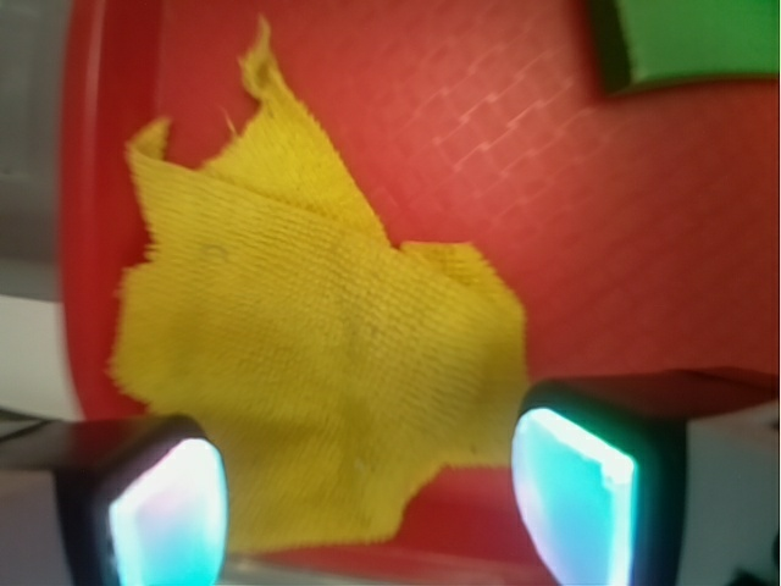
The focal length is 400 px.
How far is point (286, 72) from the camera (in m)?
0.093
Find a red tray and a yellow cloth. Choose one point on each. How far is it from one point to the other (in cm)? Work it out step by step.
Red tray: pixel (625, 213), depth: about 9.4 cm
Yellow cloth: pixel (348, 365), depth: about 9.8 cm
Gap in the image plane: about 7.6 cm
Depth gap = 9.8 - 9.4 = 0.4 cm
Distance = sqrt(gap in the image plane^2 + depth gap^2) = sqrt(7.6^2 + 0.4^2) = 7.6 cm
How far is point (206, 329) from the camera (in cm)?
10.2
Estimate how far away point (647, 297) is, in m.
0.098
